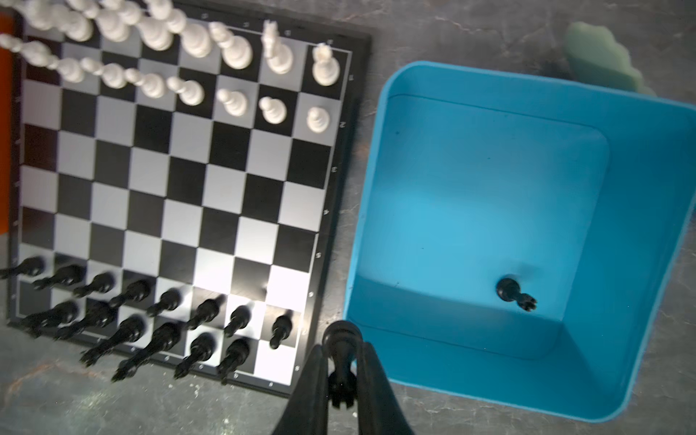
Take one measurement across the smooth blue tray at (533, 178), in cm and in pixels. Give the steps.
True span ≈ 18.4 cm
Edges: (490, 401), (549, 78)
Span in the image = sqrt((549 - 490)^2 + (401 - 78)^2) = 328 px
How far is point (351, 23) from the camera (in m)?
0.189
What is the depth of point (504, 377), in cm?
17.8
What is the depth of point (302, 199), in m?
0.190
